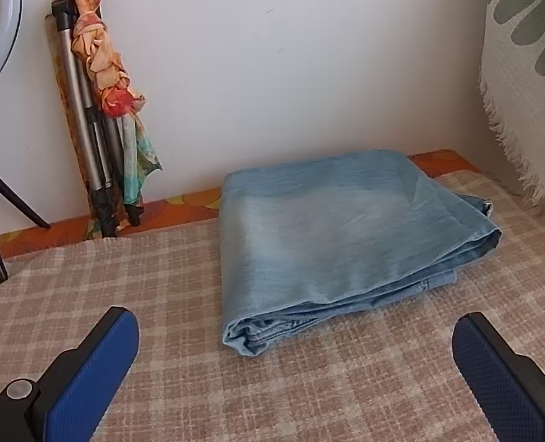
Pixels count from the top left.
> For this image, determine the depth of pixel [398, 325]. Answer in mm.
301 millimetres
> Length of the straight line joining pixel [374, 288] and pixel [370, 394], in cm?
8.5 centimetres
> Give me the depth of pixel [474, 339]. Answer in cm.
8.6 centimetres
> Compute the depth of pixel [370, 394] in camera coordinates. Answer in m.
0.253 metres
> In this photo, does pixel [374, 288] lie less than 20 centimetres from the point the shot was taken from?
Nope
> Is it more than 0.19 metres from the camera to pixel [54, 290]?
Yep
